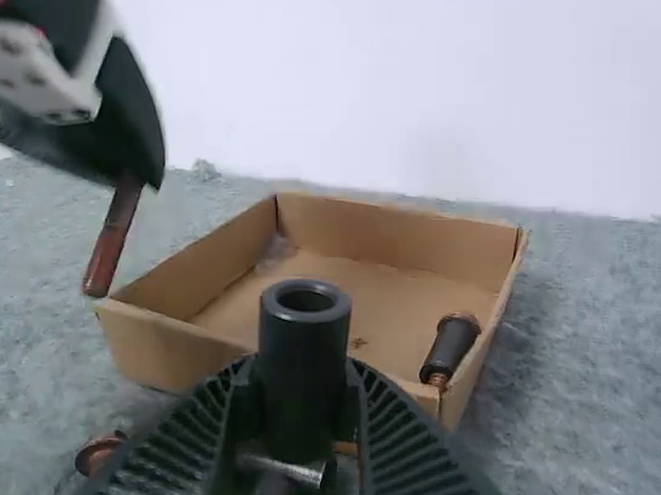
The range from the camera to the smooth black tubular sleeve at (303, 337) is 10.1 cm.
The distance separating pixel (145, 265) and pixel (614, 290) is roughly 28.2 cm.
Measured from the camera, pixel (145, 265) is 35.7 cm away.
From the camera's viewpoint, the closer of pixel (448, 402) and pixel (511, 444) is pixel (448, 402).
Given pixel (412, 118) and pixel (226, 292), the farther one from the lens is pixel (412, 118).
When pixel (412, 187) and pixel (614, 290) are compared by camera distance, the farther is pixel (412, 187).
